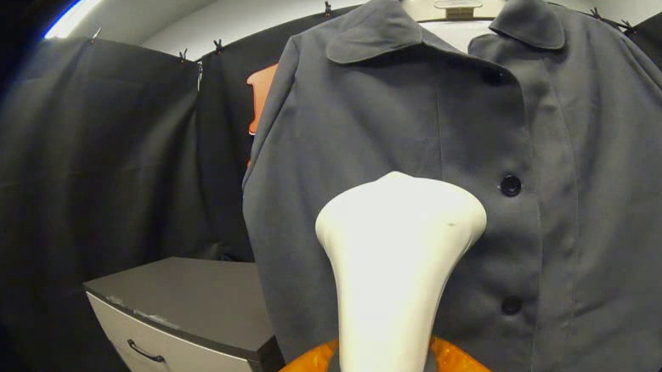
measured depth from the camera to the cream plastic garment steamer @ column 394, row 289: 10.8 centimetres
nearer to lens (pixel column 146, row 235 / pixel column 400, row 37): Pixel column 400, row 37
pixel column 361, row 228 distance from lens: 13.3 centimetres
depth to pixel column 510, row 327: 14.9 centimetres
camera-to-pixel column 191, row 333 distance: 27.0 centimetres
